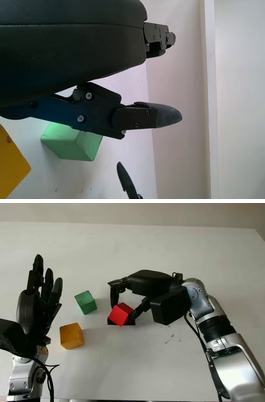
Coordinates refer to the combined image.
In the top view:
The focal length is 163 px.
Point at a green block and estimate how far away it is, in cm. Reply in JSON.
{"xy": [70, 141], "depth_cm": 15.5}
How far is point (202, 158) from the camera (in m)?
0.575
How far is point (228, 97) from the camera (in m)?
0.578
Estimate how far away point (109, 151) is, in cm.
32.5
